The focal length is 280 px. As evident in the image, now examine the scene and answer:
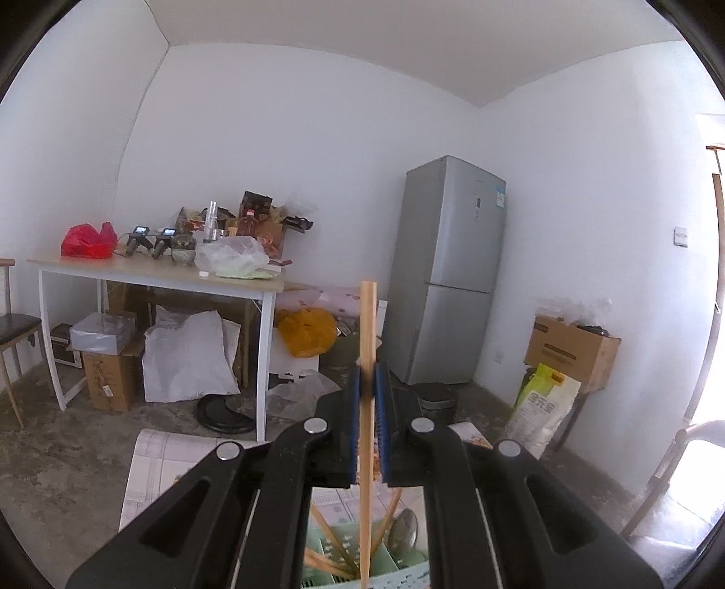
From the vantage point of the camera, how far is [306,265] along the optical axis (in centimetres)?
207.3

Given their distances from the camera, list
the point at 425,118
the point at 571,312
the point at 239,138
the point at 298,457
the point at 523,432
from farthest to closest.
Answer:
the point at 425,118
the point at 239,138
the point at 571,312
the point at 523,432
the point at 298,457

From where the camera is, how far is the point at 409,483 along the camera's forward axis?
2.66 inches

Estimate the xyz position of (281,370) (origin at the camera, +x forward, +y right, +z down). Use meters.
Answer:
(1.623, -0.499, 0.397)

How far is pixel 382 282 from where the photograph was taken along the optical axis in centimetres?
226.8

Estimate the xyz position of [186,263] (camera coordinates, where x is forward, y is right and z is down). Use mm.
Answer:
(941, -701, -165)

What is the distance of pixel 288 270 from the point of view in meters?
2.038

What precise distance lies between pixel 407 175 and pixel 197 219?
1635 mm

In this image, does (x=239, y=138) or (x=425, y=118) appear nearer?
(x=239, y=138)

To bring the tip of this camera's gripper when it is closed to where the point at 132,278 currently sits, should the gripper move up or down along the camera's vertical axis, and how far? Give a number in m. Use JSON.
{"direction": "up", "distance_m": 0.126}

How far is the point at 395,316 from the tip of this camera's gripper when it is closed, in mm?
1997

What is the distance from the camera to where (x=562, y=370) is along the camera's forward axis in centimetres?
109.3

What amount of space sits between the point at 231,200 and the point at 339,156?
2.945ft

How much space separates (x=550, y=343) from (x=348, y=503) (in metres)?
1.299

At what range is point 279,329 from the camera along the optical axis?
66.28 inches

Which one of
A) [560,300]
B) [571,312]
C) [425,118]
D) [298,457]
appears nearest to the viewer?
[298,457]

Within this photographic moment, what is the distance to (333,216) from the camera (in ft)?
6.736

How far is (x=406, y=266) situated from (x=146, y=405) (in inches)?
75.40

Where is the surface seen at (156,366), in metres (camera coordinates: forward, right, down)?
(1.049, -0.992, 0.295)

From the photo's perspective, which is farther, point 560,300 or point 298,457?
point 560,300

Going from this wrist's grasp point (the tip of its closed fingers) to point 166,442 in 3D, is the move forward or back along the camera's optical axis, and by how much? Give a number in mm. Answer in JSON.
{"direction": "forward", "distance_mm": 235}

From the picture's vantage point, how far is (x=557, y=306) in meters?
1.220

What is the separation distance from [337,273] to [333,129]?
3.871ft

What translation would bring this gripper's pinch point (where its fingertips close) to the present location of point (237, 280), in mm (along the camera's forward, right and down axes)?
(689, -398, -114)

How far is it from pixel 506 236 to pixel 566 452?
1560mm

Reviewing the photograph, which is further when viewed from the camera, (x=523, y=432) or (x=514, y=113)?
(x=514, y=113)

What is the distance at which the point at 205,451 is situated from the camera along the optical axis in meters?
0.389
